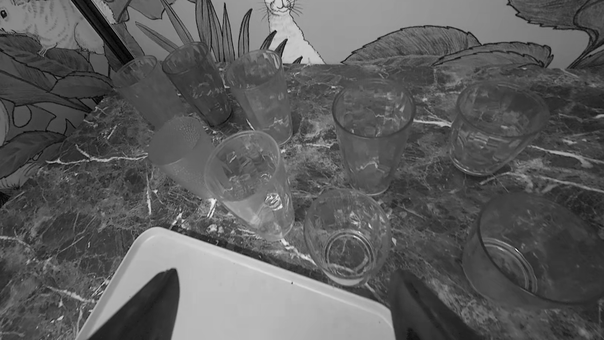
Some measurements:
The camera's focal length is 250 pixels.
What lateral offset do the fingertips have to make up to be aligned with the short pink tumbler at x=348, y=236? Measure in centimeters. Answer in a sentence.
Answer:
The left-right offset of the short pink tumbler at x=348, y=236 with respect to the end effector is 8.9 cm to the right.
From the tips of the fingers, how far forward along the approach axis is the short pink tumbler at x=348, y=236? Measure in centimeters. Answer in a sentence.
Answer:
The along-axis distance from the fingertips to the short pink tumbler at x=348, y=236 works out to 17.8 cm.
